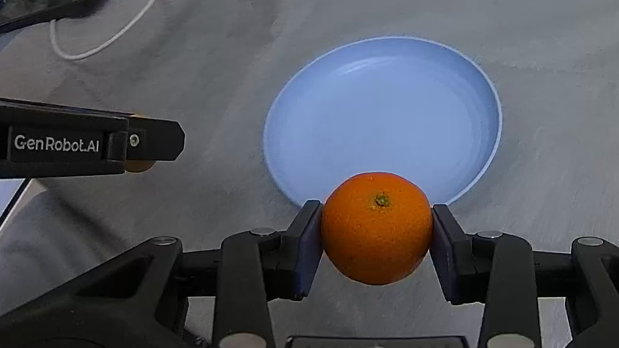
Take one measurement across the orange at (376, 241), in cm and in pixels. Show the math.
Real size ≈ 3.3 cm
Opposite edges: (376, 173), (376, 284)
Size in the image = 284 - 173 = 111 px
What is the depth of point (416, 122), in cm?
37.8
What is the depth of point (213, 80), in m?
0.42
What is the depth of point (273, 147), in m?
0.37
